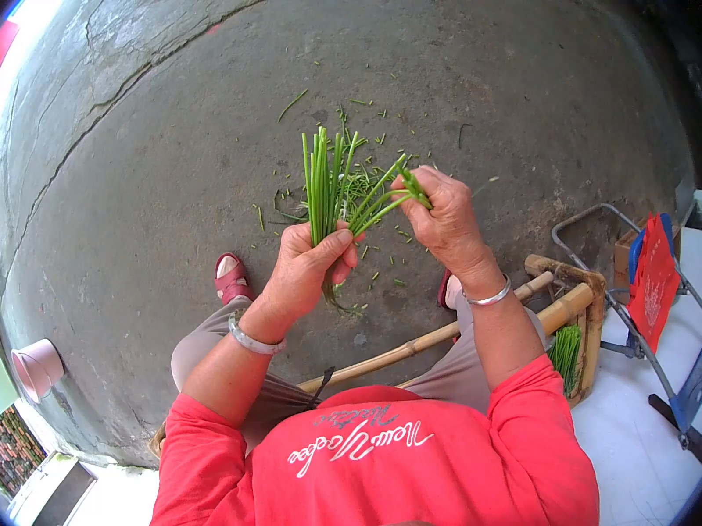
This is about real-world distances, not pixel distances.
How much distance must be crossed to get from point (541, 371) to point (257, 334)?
12.96 inches

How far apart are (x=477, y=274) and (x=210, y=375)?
30.3cm

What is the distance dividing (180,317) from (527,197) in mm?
1197

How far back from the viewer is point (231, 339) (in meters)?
0.270

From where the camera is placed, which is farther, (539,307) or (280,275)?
(539,307)

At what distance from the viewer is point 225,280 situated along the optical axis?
687 millimetres

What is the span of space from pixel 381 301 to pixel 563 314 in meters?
0.497

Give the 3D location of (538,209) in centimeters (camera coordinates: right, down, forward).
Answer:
(62.6, -18.0, 73.5)

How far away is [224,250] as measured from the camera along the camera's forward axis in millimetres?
709

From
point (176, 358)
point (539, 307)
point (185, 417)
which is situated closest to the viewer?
point (185, 417)

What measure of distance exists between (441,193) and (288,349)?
0.692 metres

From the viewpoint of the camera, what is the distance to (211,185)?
67.8 centimetres

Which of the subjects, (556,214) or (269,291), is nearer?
(269,291)

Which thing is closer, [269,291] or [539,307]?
[269,291]

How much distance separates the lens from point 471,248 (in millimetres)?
251

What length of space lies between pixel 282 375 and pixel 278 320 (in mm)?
605

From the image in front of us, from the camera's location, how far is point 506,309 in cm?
26.4

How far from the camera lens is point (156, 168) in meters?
0.652

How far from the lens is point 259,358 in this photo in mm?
275

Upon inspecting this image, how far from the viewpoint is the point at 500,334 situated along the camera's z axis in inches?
10.53

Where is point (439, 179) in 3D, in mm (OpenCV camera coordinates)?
(87, -82, 246)

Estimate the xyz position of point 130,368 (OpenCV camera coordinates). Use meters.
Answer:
(-0.907, 0.434, 0.779)

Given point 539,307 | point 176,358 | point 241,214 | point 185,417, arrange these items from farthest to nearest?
point 539,307, point 241,214, point 176,358, point 185,417
